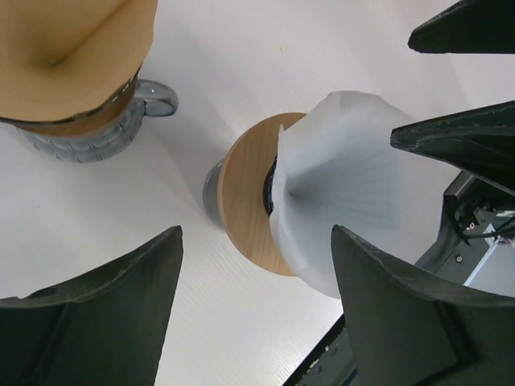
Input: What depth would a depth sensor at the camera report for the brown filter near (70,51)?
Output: About 202 millimeters
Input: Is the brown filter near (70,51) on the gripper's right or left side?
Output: Left
